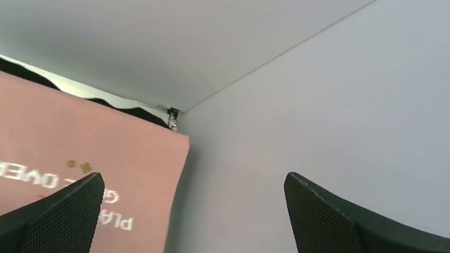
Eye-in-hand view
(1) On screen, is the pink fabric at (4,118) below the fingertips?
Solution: no
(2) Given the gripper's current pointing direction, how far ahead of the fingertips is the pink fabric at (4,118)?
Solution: 113mm
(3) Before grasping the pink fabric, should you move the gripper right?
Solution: no
